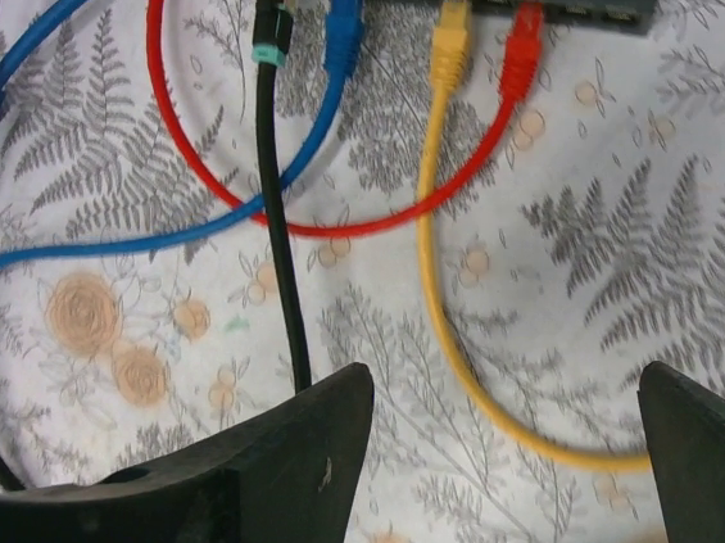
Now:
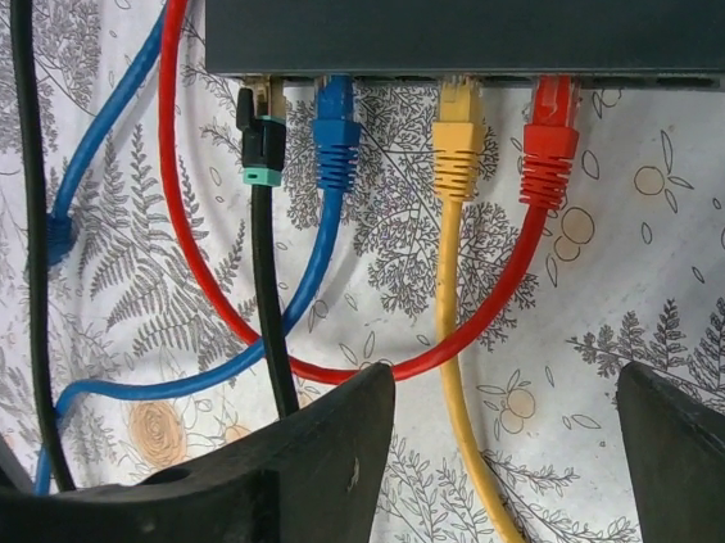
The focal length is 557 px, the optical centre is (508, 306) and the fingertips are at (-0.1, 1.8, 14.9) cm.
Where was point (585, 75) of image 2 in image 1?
[554, 2]
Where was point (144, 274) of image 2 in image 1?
[92, 154]
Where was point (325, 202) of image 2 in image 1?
[327, 87]
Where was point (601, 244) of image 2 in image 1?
[548, 137]
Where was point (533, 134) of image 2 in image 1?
[513, 43]
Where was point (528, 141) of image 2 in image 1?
[508, 49]
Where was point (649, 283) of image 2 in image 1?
[582, 166]
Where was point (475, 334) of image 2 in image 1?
[444, 207]
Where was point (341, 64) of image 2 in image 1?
out of view
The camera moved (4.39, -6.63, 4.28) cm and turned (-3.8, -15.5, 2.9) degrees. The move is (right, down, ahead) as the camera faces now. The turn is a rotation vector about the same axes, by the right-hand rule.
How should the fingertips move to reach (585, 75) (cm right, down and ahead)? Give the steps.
Same point in image 1: (554, 2)
Lens distortion: small
Without the rotation = (554, 2) rotated by (3.8, 15.5, -2.9) degrees = (700, -74)
Parallax in y = -74 − 75 = -149 px
Pixels from centre = -74 − 306 = -380 px
Depth = (focal length × move down − pixels from centre × move ahead) / parallax = (557 × (-6.63) − (-380) × 4.28) / (-149) = (-3692.91 − (-1626.4)) / (-149) = -2066.51 / (-149) = 13.9 cm
Right of the camera = (x − centre x) × depth / focal length = (585 − 508) × 13.9 / 557 = 1.9 cm
Down from the camera = (y − centre y) × depth / focal length = (75 − 306) × 13.9 / 557 = -5.8 cm
Offset = (right, down, depth) − fingertips = (1.9, -5.8, 13.9) − (-0.1, 1.8, 14.9) = (2.0, -7.6, -1.0) cm
Is that point where the fingertips would close? no
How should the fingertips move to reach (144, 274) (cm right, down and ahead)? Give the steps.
Same point in image 1: (92, 154)
Lens distortion: small
Without the rotation = (92, 154) rotated by (3.8, 15.5, -2.9) degrees = (280, 154)
Parallax in x = 280 − 144 = 136 px
Pixels from centre = 280 − 508 = -228 px
Depth = (focal length × move right − pixels from centre × move ahead) / parallax = (557 × 4.39 − (-228) × 4.28) / 136 = (2445.23 − (-975.84)) / 136 = 3421.07 / 136 = 25.2 cm
Right of the camera ≈ -16.7 cm
Down from the camera ≈ -1.5 cm
Offset = (right, down, depth) − fingertips = (-16.7, -1.5, 25.2) − (-0.1, 1.8, 14.9) = (-16.6, -3.3, 10.3) cm
Is that point where the fingertips would close? no
